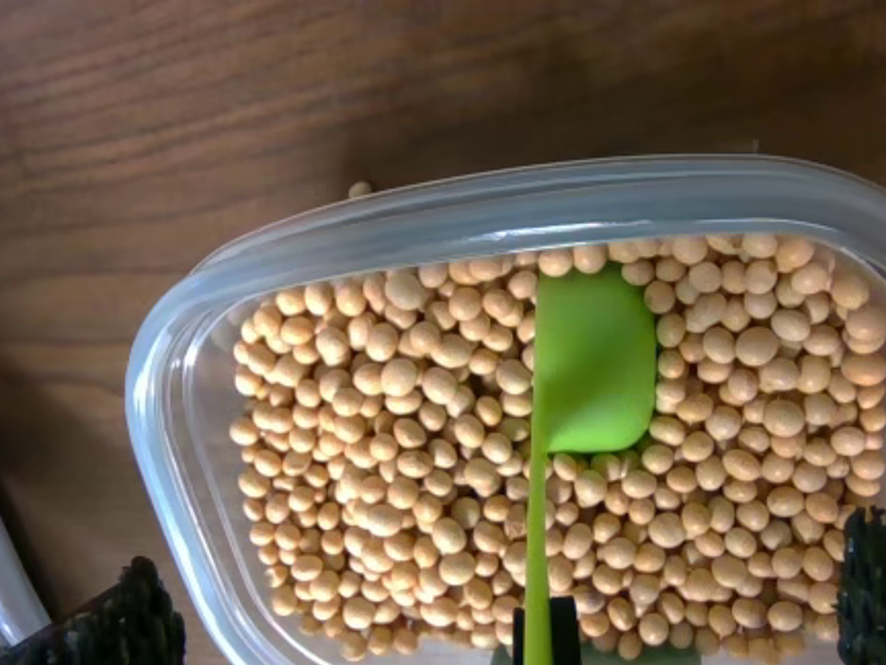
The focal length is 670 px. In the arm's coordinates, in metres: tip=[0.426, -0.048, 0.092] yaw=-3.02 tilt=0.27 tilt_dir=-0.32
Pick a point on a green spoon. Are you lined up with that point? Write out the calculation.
Green spoon: at (597, 345)
Going straight down, the gripper lands at: (543, 458)
Error right in the image: about 0.010 m
Error up in the image: about 0.027 m
Image right, in the arm's axes = (cos(yaw), sin(yaw)) = (cos(-3.02), sin(-3.02)) = (-0.993, -0.121)
Image up, in the arm's axes = (-sin(yaw), cos(yaw)) = (0.121, -0.993)
Move = error right * image right + error up * image up = 0.010 * (-0.993, -0.121) + 0.027 * (0.121, -0.993) = (-0.007, -0.028) m
Target = tip + move = (0.426, -0.048) + (-0.007, -0.028) = (0.419, -0.076) m
Length of the move = sqrt((-0.007)^2 + (-0.028)^2) = 0.029 m
Lined up (within 0.02 m)? 0.029 >= 0.02, so no
